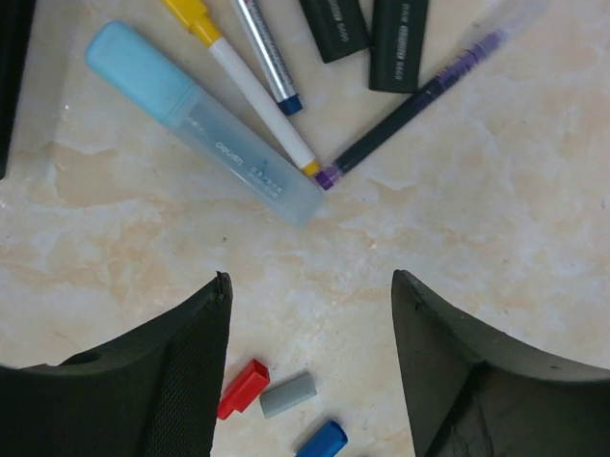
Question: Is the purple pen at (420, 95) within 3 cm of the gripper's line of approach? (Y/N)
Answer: N

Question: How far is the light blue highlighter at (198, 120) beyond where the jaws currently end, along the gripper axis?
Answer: 6.8 cm ahead.

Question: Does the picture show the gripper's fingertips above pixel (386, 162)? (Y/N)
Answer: N.

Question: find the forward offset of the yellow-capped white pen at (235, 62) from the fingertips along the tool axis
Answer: 9.1 cm more.

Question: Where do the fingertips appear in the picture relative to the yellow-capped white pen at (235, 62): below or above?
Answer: In the picture, the fingertips are below the yellow-capped white pen at (235, 62).

